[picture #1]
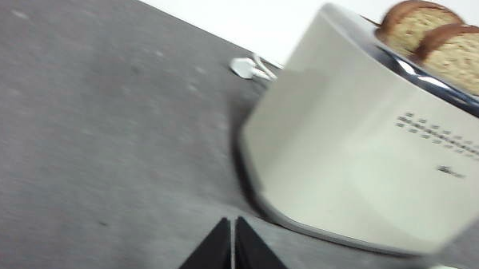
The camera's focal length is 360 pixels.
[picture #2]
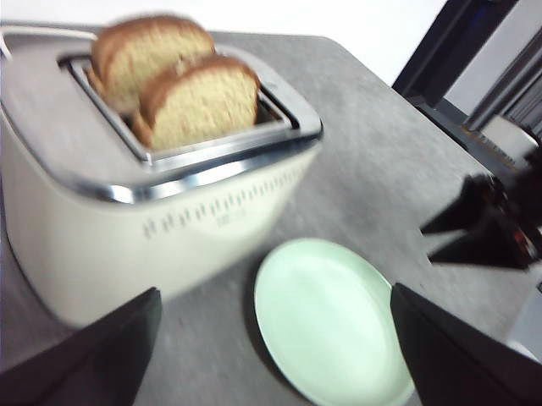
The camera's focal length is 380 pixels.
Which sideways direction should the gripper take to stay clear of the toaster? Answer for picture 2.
Right
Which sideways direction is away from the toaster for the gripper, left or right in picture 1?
Left
